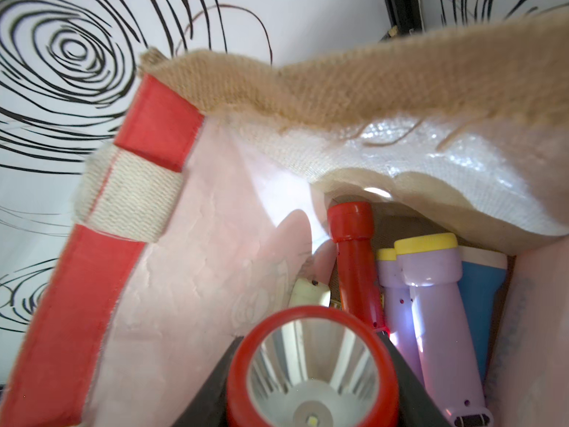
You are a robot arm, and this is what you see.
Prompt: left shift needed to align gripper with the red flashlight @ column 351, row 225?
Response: No.

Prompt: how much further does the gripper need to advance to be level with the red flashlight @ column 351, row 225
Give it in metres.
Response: 0.139 m.

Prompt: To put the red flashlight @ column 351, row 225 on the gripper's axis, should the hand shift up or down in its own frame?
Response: Down.

